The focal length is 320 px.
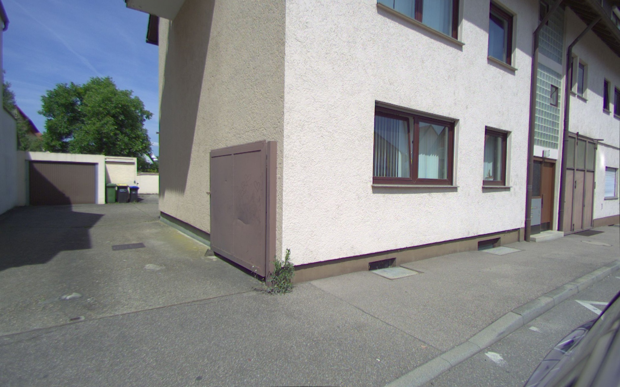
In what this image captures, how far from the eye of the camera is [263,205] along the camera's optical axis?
14.6ft

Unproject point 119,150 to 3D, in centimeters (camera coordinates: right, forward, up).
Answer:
(-1912, 3293, 393)

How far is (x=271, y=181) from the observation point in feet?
14.0

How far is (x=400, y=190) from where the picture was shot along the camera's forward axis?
5.51 meters

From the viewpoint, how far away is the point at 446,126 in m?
6.93

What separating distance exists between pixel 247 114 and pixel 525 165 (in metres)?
7.30

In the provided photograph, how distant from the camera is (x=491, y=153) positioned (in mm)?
8085

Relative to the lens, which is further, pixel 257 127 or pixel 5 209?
pixel 5 209

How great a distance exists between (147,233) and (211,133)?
371cm

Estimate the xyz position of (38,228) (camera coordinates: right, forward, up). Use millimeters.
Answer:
(-7604, 9123, -1057)

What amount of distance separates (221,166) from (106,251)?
9.78 feet

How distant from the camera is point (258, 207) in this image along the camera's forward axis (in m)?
4.59

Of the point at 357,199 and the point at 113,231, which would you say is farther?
the point at 113,231

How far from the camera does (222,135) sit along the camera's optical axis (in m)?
6.02

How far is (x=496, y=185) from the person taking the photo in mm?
7292

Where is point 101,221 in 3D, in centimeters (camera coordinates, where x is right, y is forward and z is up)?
(-708, 1110, -104)

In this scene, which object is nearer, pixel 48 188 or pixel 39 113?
pixel 48 188

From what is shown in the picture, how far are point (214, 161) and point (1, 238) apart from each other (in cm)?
554

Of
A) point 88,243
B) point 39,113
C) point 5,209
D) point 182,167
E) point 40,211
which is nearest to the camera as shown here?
point 88,243

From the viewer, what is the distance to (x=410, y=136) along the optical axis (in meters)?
6.25

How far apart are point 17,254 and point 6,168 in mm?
9440

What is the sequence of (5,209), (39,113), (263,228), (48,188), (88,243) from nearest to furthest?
(263,228)
(88,243)
(5,209)
(48,188)
(39,113)

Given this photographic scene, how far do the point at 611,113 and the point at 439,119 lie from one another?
11.2 m
